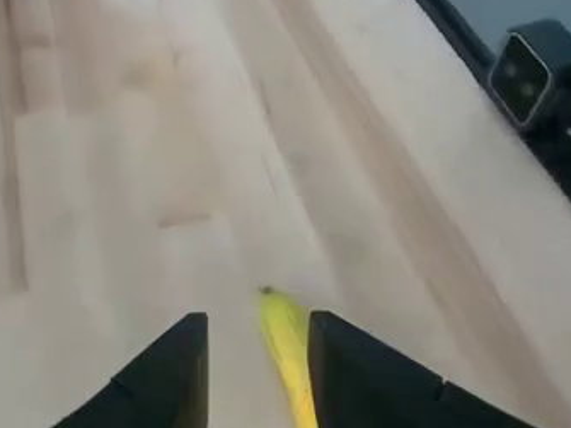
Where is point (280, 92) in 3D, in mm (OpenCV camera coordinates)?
(-5, -85, 397)

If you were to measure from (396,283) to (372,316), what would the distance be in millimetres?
24

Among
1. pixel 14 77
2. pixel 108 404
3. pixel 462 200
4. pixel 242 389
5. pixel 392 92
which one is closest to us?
pixel 108 404

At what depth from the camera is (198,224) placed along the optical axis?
34.3cm

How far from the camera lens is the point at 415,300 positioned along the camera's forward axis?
12.14 inches

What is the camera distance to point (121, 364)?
0.973 ft

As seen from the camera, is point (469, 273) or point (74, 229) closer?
point (469, 273)

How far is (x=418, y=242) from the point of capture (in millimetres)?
327

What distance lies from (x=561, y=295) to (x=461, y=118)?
127mm

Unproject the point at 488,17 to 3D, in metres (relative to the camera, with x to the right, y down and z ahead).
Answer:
(0.144, -0.141, 0.424)

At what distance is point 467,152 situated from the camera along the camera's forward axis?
1.176 feet

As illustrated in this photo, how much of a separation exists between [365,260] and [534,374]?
0.329 feet

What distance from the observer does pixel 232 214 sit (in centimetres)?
34.5

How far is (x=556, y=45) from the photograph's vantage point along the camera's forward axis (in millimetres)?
326

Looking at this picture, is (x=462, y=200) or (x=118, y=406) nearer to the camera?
(x=118, y=406)

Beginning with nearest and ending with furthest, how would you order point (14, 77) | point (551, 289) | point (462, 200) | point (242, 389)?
point (242, 389), point (551, 289), point (462, 200), point (14, 77)

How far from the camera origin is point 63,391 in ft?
0.950

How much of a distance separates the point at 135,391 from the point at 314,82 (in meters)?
0.352

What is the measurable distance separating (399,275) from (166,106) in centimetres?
20.4

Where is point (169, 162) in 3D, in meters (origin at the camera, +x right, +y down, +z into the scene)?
(-0.079, -0.035, 0.370)

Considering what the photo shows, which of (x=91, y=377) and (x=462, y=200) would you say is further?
(x=462, y=200)

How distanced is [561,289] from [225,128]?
0.730 ft

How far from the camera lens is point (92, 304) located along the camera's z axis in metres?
0.317
